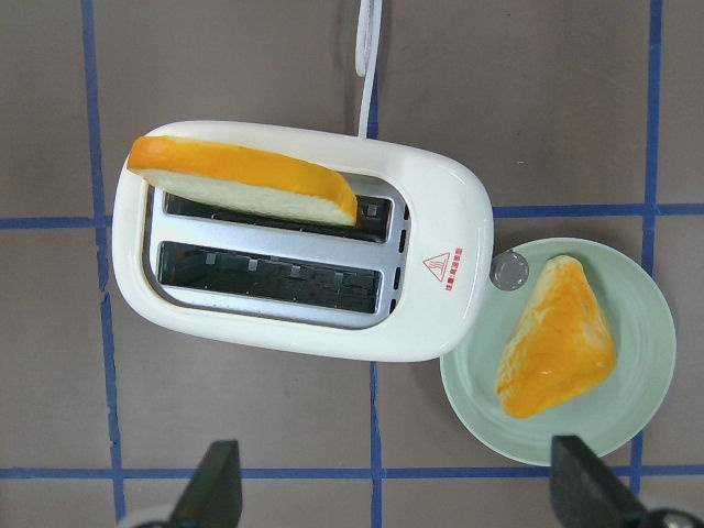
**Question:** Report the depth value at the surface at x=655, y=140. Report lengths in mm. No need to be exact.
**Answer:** 435 millimetres.

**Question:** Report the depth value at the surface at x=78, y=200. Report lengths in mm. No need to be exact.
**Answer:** 453 millimetres.

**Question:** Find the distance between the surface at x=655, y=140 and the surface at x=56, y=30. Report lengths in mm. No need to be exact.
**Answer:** 524 millimetres.

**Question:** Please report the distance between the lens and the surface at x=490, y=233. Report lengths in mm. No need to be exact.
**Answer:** 290 millimetres.

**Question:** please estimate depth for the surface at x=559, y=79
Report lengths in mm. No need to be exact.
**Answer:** 432 millimetres.

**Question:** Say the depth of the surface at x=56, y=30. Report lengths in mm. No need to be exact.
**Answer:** 436 millimetres.

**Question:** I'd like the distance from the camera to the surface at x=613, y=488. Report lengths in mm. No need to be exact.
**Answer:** 114 millimetres.

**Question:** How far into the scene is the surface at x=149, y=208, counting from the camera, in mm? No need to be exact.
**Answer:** 293 millimetres.

